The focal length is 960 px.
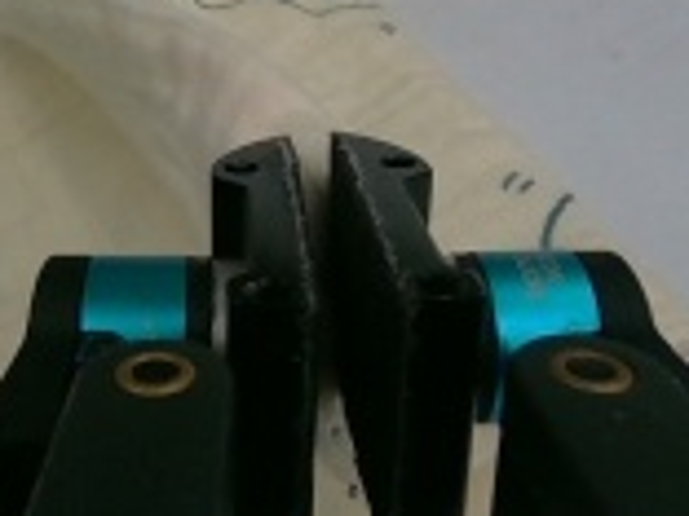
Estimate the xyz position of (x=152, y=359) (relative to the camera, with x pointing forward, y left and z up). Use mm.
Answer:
(71, 14, -8)

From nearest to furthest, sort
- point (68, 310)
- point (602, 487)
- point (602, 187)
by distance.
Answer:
point (602, 487) < point (68, 310) < point (602, 187)

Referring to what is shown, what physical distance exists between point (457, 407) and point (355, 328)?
16 millimetres

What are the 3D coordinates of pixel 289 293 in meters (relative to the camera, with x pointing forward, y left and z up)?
(0.082, 0.005, -0.003)

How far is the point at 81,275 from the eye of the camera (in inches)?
3.40

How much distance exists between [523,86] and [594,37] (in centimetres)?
2.1

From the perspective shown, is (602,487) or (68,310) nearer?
(602,487)

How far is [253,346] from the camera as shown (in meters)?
0.080

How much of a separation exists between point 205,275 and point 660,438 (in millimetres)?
41

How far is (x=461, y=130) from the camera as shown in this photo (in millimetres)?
205

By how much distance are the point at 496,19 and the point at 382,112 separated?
4.0cm

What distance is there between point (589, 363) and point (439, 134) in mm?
133

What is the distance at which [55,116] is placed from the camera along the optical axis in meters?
0.220

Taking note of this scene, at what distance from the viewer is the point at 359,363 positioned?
93mm

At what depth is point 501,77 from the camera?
0.707 ft

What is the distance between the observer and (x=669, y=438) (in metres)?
0.067

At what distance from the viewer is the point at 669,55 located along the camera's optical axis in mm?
216

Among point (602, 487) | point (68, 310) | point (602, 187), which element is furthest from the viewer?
point (602, 187)

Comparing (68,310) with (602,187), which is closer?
(68,310)

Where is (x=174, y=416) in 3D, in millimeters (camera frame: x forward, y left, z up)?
(65, 12, -11)

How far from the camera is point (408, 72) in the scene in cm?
21.4
